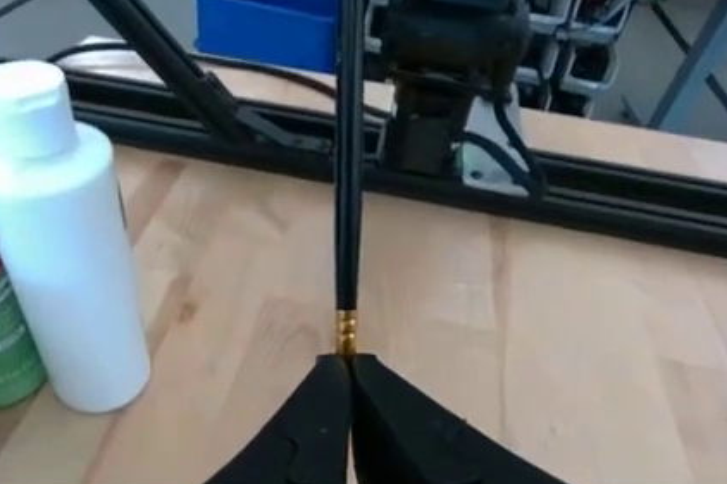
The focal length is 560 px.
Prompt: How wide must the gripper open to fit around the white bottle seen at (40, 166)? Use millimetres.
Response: 47mm

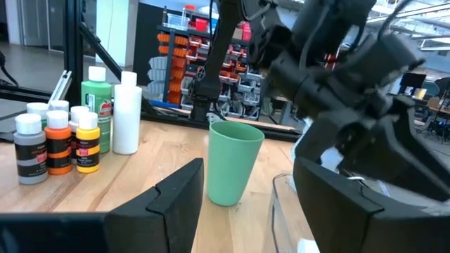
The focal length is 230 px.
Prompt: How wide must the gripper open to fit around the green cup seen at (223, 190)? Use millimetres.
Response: 69mm

